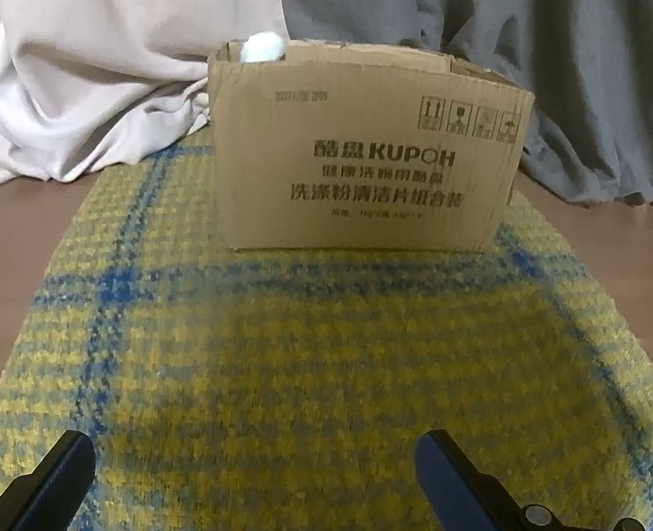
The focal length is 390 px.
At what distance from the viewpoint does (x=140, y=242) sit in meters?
0.316

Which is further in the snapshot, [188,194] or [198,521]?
[188,194]

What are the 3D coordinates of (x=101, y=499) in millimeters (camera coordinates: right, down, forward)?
(-110, 117, 148)

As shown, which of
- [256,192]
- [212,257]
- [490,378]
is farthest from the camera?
[212,257]

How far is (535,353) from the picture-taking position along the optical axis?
253 millimetres

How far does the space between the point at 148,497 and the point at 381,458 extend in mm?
122

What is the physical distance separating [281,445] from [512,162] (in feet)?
0.856

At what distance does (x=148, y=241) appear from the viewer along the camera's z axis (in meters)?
0.319

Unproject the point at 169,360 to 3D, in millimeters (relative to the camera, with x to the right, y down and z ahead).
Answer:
(-96, 58, 223)

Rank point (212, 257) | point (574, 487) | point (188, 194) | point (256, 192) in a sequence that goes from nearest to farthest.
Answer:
point (574, 487)
point (256, 192)
point (212, 257)
point (188, 194)

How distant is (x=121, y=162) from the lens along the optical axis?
450 millimetres

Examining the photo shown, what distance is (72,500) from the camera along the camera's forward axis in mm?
71

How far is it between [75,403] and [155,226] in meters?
0.191

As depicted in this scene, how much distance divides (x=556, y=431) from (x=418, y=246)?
0.596 ft

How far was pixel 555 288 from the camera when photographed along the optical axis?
1.034 ft

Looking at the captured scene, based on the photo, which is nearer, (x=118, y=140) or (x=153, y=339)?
(x=153, y=339)

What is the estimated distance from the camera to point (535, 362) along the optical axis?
0.807ft

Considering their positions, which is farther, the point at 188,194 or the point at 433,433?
the point at 188,194

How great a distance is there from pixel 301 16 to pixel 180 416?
0.548 meters

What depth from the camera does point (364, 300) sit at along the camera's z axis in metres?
0.279

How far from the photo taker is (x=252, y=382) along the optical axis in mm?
217

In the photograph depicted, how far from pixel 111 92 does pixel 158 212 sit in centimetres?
22.5

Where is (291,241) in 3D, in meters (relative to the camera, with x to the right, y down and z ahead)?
(-0.027, -0.019, 0.310)
